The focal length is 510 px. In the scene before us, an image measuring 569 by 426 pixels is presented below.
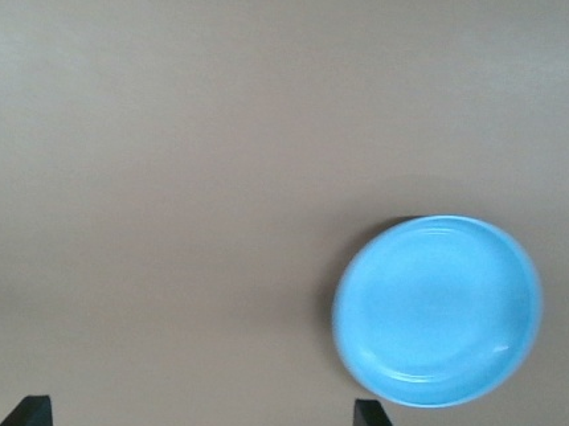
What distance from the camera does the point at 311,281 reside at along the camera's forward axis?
0.519 meters

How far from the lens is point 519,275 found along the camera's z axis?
1.712ft

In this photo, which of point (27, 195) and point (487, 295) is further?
point (487, 295)

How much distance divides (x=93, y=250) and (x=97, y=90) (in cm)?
15.5

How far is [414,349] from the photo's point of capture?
1.764 feet

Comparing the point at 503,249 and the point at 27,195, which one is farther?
the point at 503,249

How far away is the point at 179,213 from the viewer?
496 millimetres

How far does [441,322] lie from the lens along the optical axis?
21.07 inches

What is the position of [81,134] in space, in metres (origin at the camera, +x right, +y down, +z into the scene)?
(-0.193, -0.075, 0.474)

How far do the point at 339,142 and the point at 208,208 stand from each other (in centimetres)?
14.1

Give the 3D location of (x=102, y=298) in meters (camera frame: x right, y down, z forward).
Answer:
(-0.184, 0.086, 0.502)

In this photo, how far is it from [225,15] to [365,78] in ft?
0.469

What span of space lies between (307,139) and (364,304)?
175 millimetres

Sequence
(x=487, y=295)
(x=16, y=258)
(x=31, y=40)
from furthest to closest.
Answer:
(x=487, y=295), (x=16, y=258), (x=31, y=40)

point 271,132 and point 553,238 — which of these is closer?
point 271,132

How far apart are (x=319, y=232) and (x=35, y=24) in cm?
33.1

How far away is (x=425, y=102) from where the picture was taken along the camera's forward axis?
1.644 ft

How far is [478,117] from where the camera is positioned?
20.00 inches

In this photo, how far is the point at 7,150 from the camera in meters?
0.469

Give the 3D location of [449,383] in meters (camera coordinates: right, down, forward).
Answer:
(0.170, 0.176, 0.540)

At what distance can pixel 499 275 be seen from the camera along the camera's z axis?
0.528 m

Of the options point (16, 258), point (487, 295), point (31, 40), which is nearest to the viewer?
point (31, 40)

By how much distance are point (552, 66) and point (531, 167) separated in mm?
96
